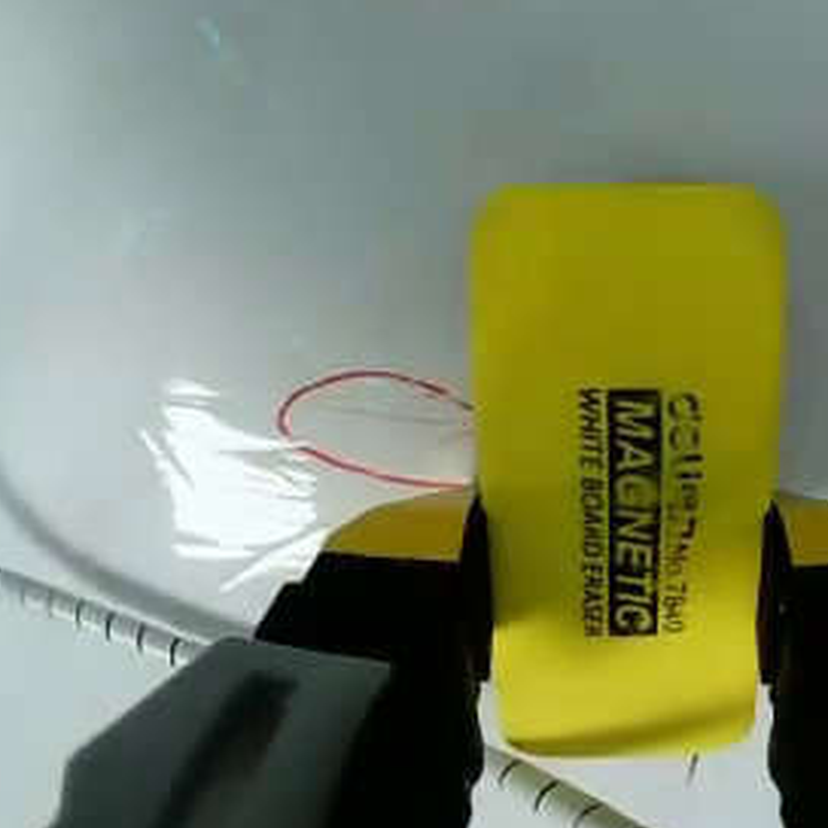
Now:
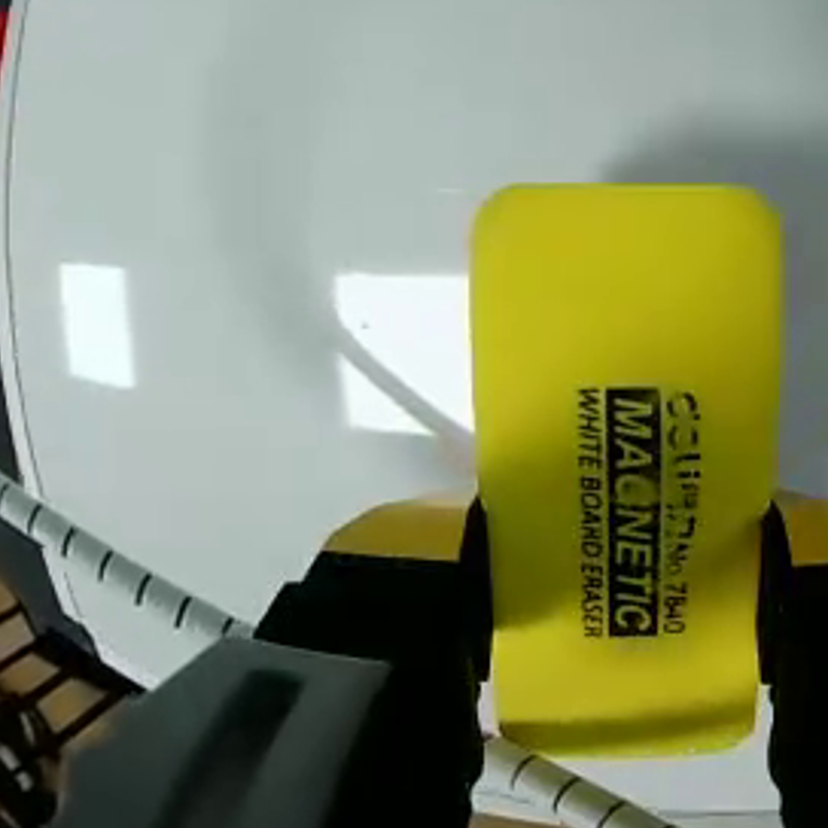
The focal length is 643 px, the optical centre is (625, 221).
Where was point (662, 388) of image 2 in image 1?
moved
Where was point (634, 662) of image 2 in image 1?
moved
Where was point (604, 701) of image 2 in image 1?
moved
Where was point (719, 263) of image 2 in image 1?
moved
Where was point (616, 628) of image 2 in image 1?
moved
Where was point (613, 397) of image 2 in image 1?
moved
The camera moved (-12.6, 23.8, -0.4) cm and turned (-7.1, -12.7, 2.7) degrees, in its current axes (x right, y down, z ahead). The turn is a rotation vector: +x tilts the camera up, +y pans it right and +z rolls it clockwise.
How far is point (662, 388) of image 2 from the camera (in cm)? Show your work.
Match in image 1: it moved, so can't triangulate
Depth by eye ≈ 8.8 cm
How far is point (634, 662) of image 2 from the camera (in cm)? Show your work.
Match in image 1: it moved, so can't triangulate
Depth by eye ≈ 8.4 cm
